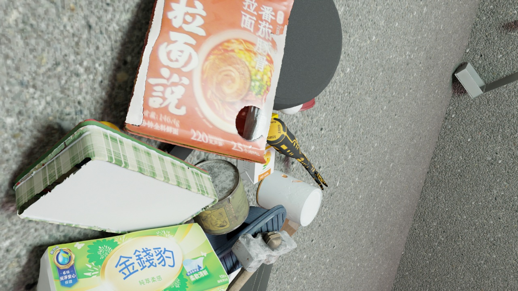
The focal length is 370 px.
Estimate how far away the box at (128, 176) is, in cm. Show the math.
Edges: (24, 171), (216, 202)
Physical span ≈ 22.1 cm
Span in the image = √((216 - 24)² + (202 - 171)²) = 194 px
Depth = focal length × physical span / span in the image = 370 × 22.1 / 194 = 42.1 cm
